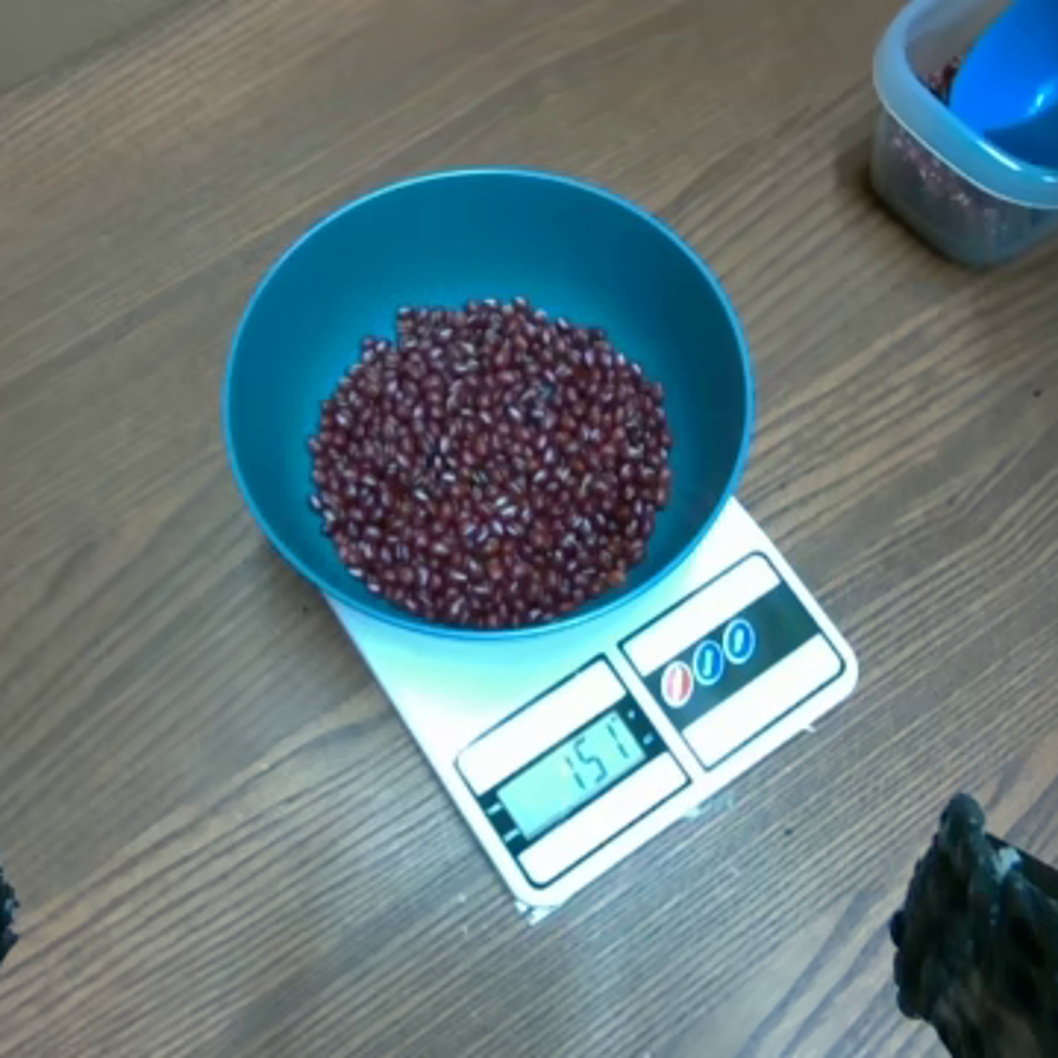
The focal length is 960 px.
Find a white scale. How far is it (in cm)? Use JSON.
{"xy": [589, 724], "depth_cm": 34.5}
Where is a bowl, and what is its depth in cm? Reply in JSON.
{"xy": [456, 236], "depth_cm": 35.1}
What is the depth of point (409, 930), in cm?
33.8
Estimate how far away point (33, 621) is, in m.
0.386
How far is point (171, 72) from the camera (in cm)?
49.6
